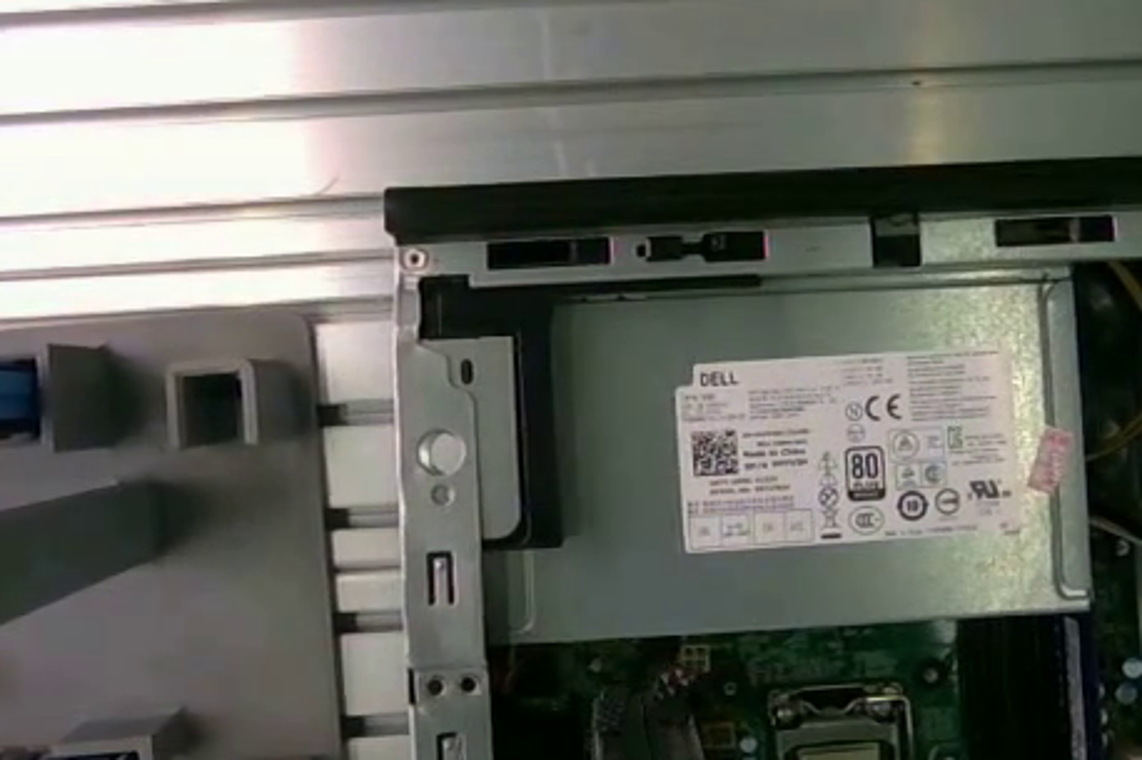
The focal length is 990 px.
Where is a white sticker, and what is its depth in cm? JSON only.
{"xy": [891, 447], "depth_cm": 22.4}
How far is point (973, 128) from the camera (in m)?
0.39
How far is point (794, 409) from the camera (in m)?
0.22
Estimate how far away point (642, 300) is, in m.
0.22
